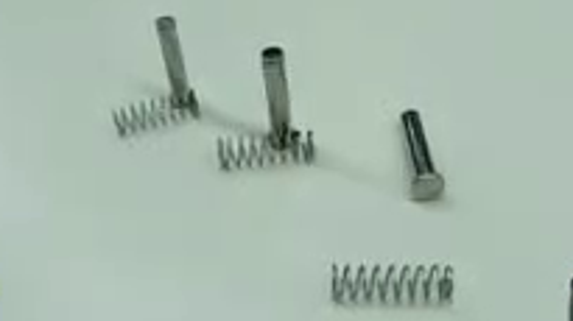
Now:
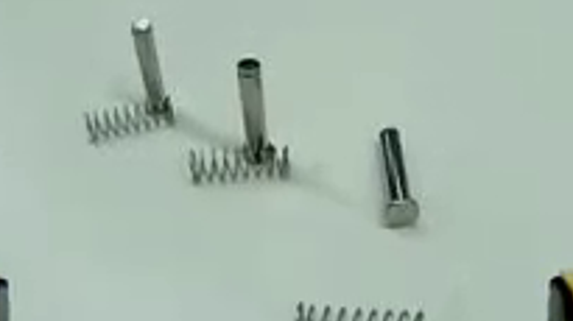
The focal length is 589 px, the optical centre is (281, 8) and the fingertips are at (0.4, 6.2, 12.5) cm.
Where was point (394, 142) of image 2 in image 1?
[415, 123]
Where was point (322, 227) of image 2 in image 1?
[348, 206]
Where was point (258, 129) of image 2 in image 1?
[283, 116]
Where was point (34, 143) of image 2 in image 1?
[58, 142]
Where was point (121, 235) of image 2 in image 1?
[151, 222]
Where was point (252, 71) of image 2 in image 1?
[276, 59]
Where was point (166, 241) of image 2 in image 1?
[191, 230]
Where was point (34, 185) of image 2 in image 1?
[61, 180]
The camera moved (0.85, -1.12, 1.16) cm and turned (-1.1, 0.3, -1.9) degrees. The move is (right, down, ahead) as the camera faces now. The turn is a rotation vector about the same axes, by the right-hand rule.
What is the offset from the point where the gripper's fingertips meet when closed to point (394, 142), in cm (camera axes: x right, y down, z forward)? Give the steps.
Same point in image 1: (415, 123)
Lens distortion: small
Without the rotation = (415, 123) rotated by (1.1, -0.3, 1.9) degrees = (408, 115)
Shift in y = 115 − 142 = -27 px
Pixels from centre = 115 − 8 = 107 px
Depth = (focal length × move down − pixels from centre × move ahead) / shift = (589 × (-1.12) − 107 × 1.16) / (-27) = (-659.68 − 124.12) / (-27) = -783.8 / (-27) = 29.0 cm
Right of the camera ≈ 5.7 cm
Down from the camera ≈ 6.8 cm
Offset = (right, down, depth) − fingertips = (5.7, 6.8, 29.0) − (0.4, 6.2, 12.5) = (5.3, 0.6, 16.5) cm
Would closing now pinch that exact spot? no
